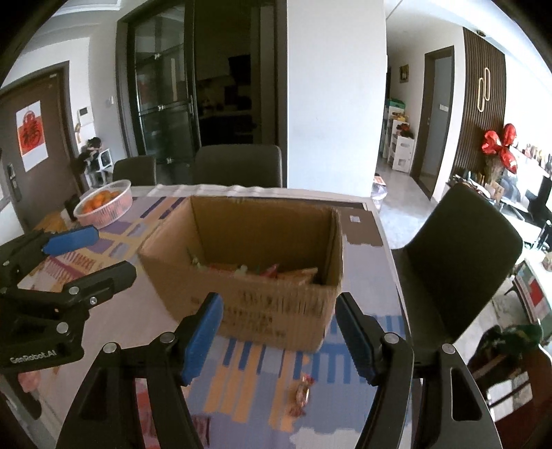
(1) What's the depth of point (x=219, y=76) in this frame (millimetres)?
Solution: 1310mm.
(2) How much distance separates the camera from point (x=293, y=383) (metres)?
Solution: 0.231m.
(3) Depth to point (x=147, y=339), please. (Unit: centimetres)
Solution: 26.7cm.
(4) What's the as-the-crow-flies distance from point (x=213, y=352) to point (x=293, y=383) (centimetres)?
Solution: 12.1cm.
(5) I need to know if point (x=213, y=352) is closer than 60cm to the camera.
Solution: Yes.
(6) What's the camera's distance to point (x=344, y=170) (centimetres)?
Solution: 131.5cm.
